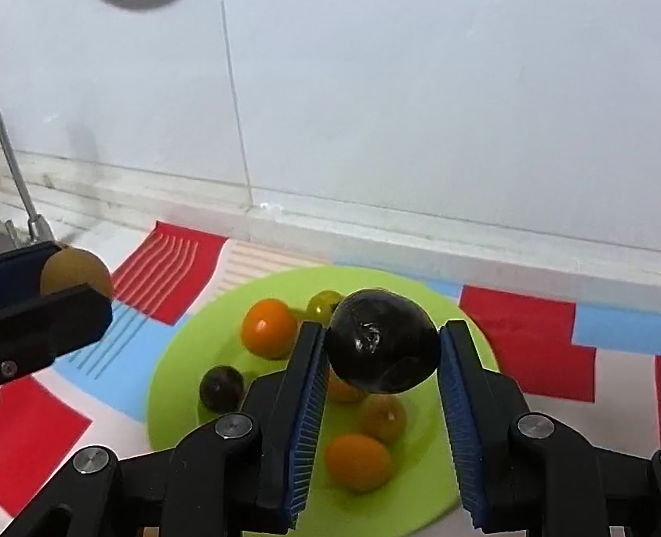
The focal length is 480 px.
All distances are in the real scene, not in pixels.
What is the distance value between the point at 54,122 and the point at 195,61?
0.243 metres

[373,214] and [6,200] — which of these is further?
[6,200]

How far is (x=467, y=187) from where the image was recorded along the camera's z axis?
31.7 centimetres

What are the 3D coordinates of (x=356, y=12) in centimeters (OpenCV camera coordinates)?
(1.3, -15.8, 27.0)

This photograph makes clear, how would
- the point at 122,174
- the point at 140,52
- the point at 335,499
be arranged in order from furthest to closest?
1. the point at 122,174
2. the point at 140,52
3. the point at 335,499

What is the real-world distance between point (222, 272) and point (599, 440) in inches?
12.12

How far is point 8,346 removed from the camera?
0.101m

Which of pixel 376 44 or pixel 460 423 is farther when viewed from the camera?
pixel 376 44

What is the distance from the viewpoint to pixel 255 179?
0.390 meters

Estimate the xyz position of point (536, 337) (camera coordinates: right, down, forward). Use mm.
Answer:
(140, 51, 310)

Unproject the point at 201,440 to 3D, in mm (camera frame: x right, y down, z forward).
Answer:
(-22, 30, 78)

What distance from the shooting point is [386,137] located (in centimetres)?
31.9

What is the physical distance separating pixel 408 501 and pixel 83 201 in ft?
1.500

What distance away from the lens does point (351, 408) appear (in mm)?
286

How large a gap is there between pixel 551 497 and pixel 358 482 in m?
0.189

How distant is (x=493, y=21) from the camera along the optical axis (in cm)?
24.0

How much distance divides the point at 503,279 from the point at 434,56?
0.164 m

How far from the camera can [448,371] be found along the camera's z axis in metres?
0.103

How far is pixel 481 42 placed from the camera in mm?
251

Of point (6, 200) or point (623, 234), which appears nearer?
point (623, 234)

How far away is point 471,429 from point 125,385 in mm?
296

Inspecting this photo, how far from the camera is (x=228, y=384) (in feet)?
0.918

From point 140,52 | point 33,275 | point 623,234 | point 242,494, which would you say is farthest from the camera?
point 140,52
